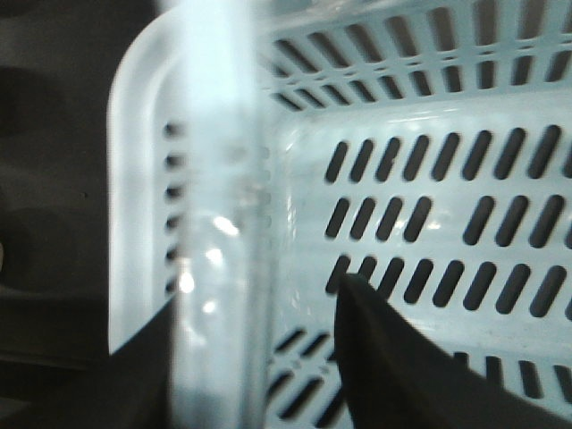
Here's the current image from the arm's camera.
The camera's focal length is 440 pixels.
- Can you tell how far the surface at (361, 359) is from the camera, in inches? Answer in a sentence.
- I'd estimate 3.5 inches.
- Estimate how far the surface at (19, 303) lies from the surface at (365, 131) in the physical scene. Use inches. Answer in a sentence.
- It comes to 14.7 inches.
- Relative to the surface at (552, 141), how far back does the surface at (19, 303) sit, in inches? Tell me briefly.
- by 6.8 inches
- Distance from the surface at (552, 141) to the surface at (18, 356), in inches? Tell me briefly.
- Roughly 18.5 inches in a straight line.
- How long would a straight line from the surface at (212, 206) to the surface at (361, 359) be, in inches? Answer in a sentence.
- My estimate is 1.7 inches.
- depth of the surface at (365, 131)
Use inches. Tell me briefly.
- Somewhere near 12.0 inches.
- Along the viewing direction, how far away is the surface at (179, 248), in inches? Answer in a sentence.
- I'd estimate 8.1 inches.
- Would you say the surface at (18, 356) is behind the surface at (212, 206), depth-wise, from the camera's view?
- yes
